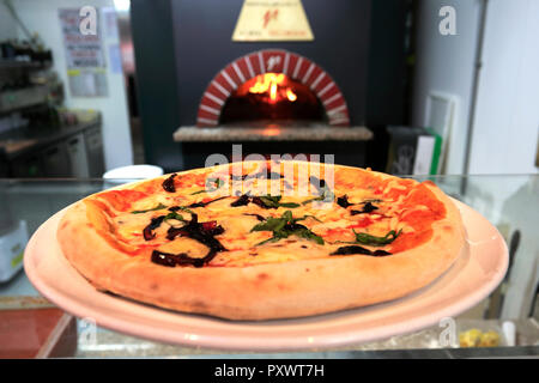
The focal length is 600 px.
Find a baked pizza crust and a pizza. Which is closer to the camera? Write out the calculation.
Baked pizza crust: pixel (266, 277), depth ≈ 41.3 cm
Pizza: pixel (262, 239), depth ≈ 49.3 cm
Depths: 41.3 < 49.3
Closer: baked pizza crust
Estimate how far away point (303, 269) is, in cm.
41.9
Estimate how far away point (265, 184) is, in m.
0.600
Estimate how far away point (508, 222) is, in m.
0.567
